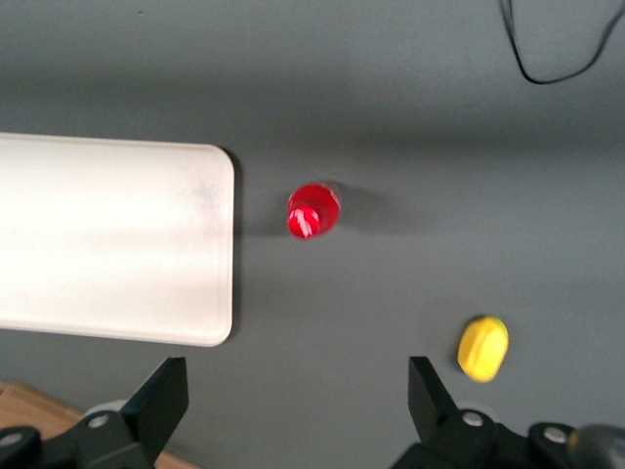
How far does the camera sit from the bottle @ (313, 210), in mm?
299 millimetres
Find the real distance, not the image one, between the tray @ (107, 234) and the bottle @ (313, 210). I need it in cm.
33.7 centimetres
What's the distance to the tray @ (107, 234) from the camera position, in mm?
494 millimetres
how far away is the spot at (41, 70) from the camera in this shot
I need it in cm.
46.1 centimetres
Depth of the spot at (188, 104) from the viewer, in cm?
45.9 centimetres
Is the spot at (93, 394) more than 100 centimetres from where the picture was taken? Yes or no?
no
